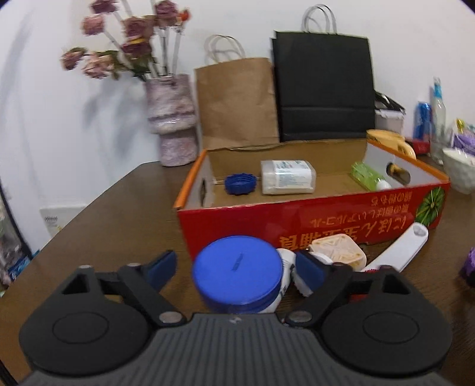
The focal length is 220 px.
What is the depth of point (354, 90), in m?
0.44
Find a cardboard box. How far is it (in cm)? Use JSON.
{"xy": [340, 205], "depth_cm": 18.5}
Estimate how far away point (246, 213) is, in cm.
18.5
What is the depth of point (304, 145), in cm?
38.5
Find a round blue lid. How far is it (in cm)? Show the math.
Pixel: (238, 271)
Edges: (192, 274), (282, 274)
Size in pixels = 282 - 192 = 90 px
Real size: about 6.3 cm
Depth = focal length * real size / size in pixels = 220 * 6.3 / 90 = 15.4 cm
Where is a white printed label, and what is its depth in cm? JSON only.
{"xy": [294, 175], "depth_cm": 32.3}
